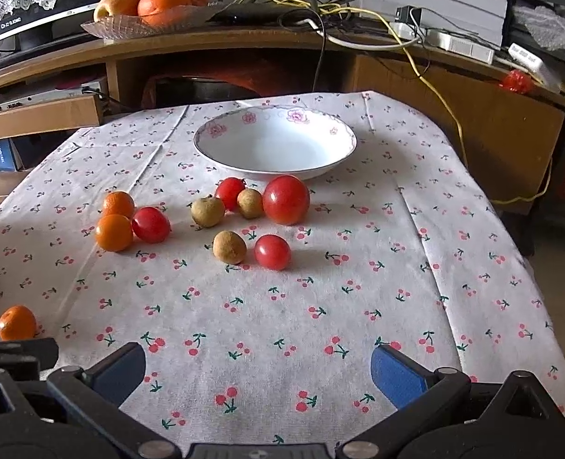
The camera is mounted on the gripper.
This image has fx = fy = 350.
How far does the camera sit from the wooden TV stand located at (23, 115)? Answer in meters. Roughly is fine.
Answer: Somewhere near 0.50 m.
Quick one: depth of point (247, 154)? Answer in meters. Roughly is fine.
Answer: Maybe 0.40 m.
Figure out whether point (123, 80) or point (323, 327) is nearer the camera.
Answer: Point (323, 327), I think.
Find the real distance, not the image one, between point (287, 112) and the wooden TV stand located at (23, 115). Answer in meters. Roughly is fine.
Answer: 0.50 m or so.
Tell me the distance from the viewpoint to point (475, 57). Answer in meters. Roughly is fine.
Answer: Estimated at 0.56 m.
Point (287, 112) is how far from the camera? Answer in meters. Roughly is fine.
Answer: It's 0.45 m away.
